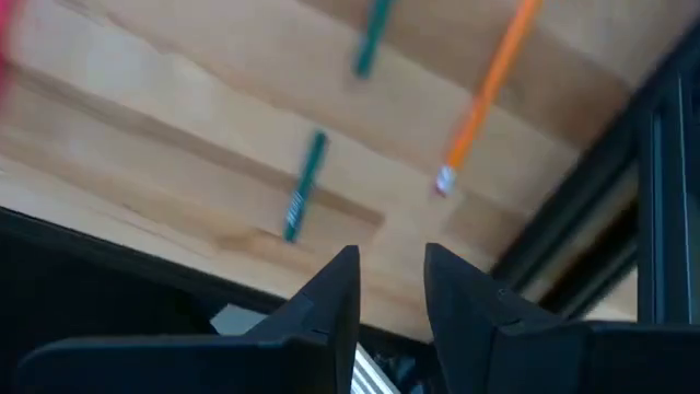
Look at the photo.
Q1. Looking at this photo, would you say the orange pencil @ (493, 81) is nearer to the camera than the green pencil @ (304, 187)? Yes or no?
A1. yes

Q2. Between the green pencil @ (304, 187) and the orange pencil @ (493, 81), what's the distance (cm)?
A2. about 12.4cm

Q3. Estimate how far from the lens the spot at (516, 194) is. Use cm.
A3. about 22.6cm

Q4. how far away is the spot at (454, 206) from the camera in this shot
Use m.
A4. about 0.230m

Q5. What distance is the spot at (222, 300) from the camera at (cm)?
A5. about 26.8cm

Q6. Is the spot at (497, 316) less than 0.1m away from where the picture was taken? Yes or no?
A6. yes

